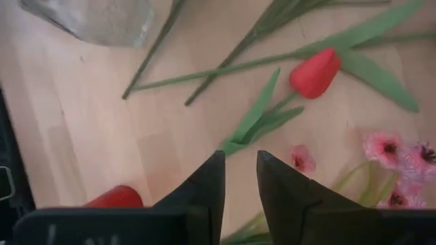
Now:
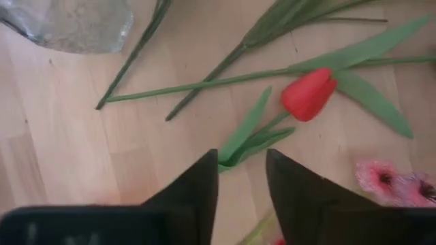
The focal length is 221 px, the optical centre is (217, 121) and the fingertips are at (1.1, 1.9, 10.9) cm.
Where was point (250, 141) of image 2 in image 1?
[262, 121]
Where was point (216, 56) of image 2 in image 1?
[228, 44]
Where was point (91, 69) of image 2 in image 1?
[117, 64]
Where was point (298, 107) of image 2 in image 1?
[306, 87]
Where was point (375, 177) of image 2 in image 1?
[379, 148]
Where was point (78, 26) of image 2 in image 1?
[109, 22]
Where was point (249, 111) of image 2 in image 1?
[260, 94]
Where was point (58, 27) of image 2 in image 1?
[94, 24]
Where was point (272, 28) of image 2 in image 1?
[280, 14]
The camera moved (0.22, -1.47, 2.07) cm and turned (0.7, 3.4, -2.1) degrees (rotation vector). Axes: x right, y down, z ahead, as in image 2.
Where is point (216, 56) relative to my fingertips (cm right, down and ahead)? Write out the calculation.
Match in image 1: (228, 44)
Lens distortion: small
Corrected for the turn = (228, 44) rotated by (-0.7, -3.4, 2.1) degrees = (218, 47)
Shift in y = 47 - 56 = -9 px, too small to triangulate
Depth by eye ≈ 20.5 cm
Right of the camera = (x - centre x) × depth / focal length = (216 - 217) × 20.5 / 221 = -0.1 cm
Down from the camera = (y - centre y) × depth / focal length = (56 - 121) × 20.5 / 221 = -6.0 cm
Offset = (right, down, depth) - fingertips = (-0.1, -6.0, 20.5) - (1.1, 1.9, 10.9) = (-1.2, -7.9, 9.6) cm
Would the fingertips close on that exact spot? no
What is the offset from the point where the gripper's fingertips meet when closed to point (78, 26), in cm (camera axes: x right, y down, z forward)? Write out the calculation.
Match in image 1: (109, 22)
Lens distortion: small
Corrected for the turn = (109, 22) rotated by (-0.7, -3.4, 2.1) degrees = (97, 18)
Shift in x = 97 - 78 = 19 px
Pixels from centre = 97 - 217 = -120 px
Depth = (focal length × move right - pixels from centre × move ahead) / shift = (221 × 0.22 - (-120) × 2.07) / 19 = (48.62 - (-248.4)) / 19 = 297.02 / 19 = 15.6 cm
Right of the camera = (x - centre x) × depth / focal length = (78 - 217) × 15.6 / 221 = -9.8 cm
Down from the camera = (y - centre y) × depth / focal length = (26 - 121) × 15.6 / 221 = -6.7 cm
Offset = (right, down, depth) - fingertips = (-9.8, -6.7, 15.6) - (1.1, 1.9, 10.9) = (-10.9, -8.6, 4.7) cm
Would the fingertips close on that exact spot? no
